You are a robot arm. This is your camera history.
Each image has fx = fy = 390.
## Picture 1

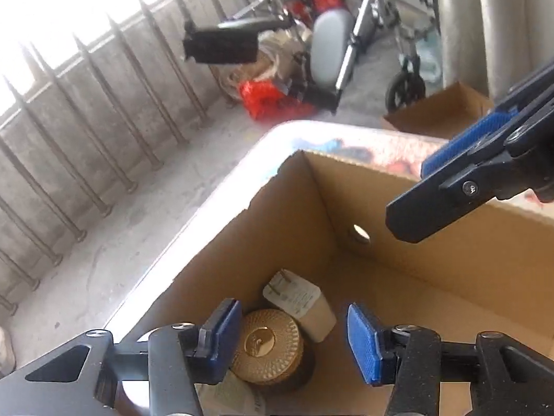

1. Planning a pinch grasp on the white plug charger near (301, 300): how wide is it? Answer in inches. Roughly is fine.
1 inch
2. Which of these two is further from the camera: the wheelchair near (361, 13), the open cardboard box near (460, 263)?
The wheelchair
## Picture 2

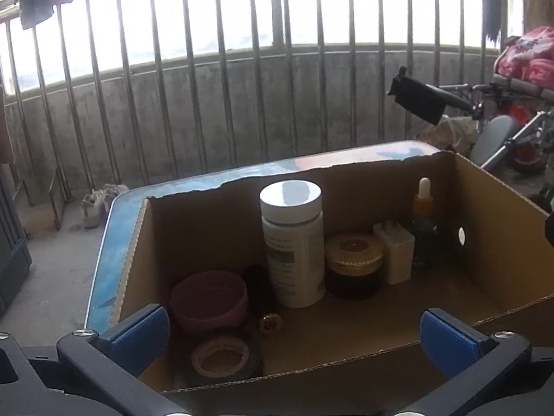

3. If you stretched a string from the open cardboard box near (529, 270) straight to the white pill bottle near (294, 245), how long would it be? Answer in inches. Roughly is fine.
8 inches
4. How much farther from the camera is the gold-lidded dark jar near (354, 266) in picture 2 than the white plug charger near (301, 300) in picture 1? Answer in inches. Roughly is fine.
3 inches
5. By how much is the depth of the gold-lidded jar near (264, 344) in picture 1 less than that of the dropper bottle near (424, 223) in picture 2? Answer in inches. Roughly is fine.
4 inches
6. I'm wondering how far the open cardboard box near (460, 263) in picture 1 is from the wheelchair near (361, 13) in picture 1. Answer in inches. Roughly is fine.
33 inches
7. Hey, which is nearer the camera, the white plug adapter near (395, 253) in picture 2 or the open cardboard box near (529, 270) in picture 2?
The open cardboard box
